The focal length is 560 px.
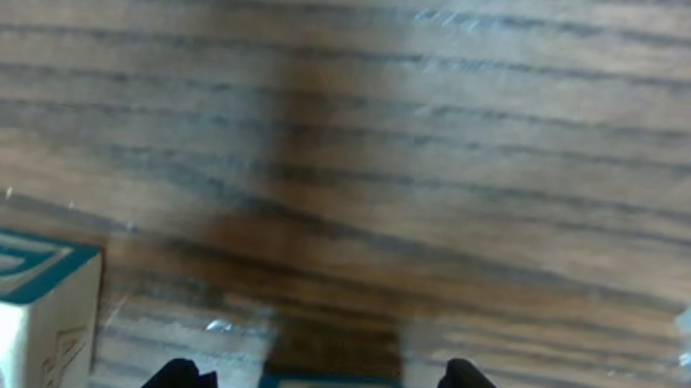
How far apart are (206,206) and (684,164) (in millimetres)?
91

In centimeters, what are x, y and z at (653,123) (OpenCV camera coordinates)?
(5.7, -1.3, 10.8)

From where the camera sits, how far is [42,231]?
0.107 m

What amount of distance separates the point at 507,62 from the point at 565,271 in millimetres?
42

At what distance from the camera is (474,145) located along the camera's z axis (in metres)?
0.107

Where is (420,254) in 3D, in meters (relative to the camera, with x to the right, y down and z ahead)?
(0.014, 0.012, 0.111)

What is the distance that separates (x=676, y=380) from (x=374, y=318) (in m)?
0.064

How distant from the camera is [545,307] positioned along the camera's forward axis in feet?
0.376

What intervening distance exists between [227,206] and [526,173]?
0.057 m

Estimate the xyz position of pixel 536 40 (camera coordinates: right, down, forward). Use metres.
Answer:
(0.034, -0.028, 0.103)

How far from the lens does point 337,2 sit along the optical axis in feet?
0.329

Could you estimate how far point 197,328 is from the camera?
112mm

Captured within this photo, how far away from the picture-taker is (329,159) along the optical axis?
10.6 cm

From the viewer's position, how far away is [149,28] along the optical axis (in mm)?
100

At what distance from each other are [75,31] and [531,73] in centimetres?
8.4

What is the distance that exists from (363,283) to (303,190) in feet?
0.073

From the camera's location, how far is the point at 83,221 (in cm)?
10.6

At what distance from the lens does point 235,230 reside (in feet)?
0.355
